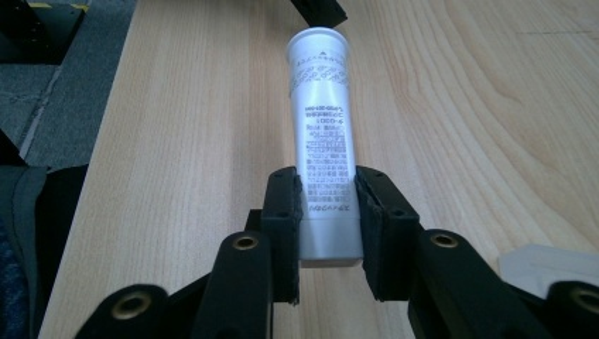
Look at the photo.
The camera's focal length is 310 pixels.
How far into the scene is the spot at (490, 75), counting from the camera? 210 mm
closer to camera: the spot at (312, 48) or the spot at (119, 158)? the spot at (312, 48)
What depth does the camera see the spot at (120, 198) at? 150 mm
